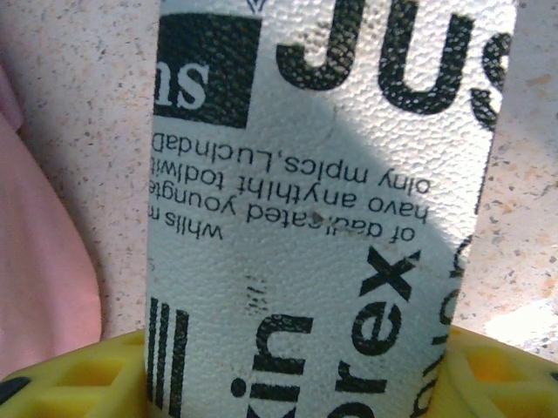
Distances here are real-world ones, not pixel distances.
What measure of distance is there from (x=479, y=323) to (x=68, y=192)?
213 mm

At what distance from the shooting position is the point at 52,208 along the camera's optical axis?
0.593ft

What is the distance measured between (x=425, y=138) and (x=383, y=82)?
0.036 feet

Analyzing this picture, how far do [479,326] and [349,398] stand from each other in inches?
3.86

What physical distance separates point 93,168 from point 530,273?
0.684ft

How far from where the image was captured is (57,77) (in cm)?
18.6

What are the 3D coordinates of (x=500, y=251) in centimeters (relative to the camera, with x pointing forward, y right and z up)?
(13.0, 8.4, -1.5)

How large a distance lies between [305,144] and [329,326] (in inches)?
1.22

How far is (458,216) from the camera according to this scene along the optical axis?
56 millimetres

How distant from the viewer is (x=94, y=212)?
0.609ft

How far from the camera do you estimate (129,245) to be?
0.592 feet

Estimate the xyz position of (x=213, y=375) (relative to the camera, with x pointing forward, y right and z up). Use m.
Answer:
(0.060, -0.012, -0.029)

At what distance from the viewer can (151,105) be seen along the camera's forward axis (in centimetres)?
17.0

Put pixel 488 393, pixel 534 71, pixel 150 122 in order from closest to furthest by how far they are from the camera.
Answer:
1. pixel 488 393
2. pixel 534 71
3. pixel 150 122

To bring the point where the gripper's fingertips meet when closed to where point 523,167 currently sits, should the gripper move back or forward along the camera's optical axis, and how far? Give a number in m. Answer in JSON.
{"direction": "forward", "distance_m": 0.032}

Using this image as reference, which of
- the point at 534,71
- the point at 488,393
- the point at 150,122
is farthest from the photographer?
the point at 150,122

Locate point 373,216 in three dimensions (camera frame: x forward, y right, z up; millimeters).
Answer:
(55, 15, -1)

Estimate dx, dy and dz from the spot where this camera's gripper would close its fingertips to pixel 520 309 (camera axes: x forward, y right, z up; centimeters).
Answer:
(3.5, 9.0, -0.2)

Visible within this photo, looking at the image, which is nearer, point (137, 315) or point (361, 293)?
point (361, 293)

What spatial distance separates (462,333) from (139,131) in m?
0.16

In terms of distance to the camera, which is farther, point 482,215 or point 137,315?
point 137,315

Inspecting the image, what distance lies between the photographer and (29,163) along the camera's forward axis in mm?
179

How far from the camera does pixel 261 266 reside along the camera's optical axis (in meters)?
0.06

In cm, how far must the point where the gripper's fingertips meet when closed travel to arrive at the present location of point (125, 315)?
12.8

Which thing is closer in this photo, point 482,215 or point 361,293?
point 361,293

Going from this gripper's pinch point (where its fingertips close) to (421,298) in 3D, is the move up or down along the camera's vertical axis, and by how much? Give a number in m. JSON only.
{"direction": "up", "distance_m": 0.020}

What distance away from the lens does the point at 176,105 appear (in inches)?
2.12
